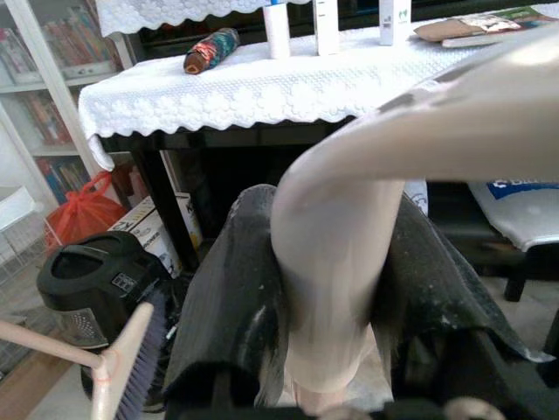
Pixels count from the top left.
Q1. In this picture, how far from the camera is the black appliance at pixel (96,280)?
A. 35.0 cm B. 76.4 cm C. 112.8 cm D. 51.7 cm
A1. B

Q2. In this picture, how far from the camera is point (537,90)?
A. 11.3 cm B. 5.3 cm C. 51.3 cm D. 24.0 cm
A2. B

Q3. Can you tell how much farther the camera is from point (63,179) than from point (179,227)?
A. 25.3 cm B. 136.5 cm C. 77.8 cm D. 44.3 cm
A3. D

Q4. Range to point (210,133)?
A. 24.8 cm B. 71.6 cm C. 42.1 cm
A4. B

